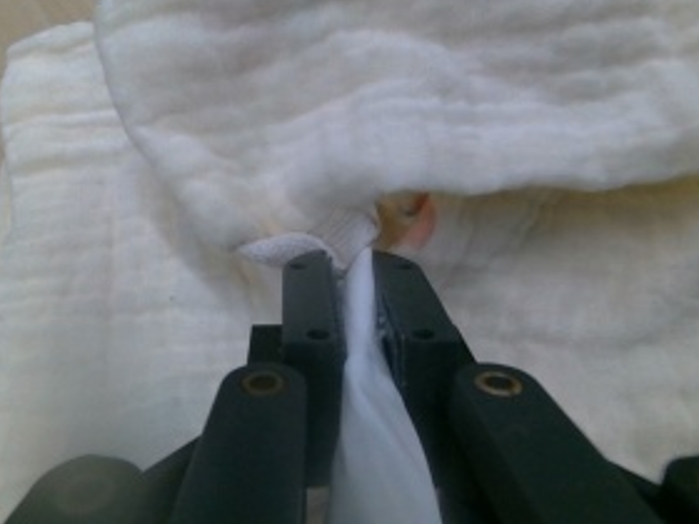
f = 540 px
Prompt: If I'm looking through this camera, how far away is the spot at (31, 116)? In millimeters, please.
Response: 152 mm

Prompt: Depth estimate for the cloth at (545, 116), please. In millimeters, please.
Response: 124 mm

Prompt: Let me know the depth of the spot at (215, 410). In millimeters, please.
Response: 64 mm

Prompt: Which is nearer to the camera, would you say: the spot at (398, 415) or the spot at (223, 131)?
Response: the spot at (398, 415)

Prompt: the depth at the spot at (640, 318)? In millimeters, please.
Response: 107 mm

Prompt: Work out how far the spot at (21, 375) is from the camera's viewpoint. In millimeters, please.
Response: 102 mm

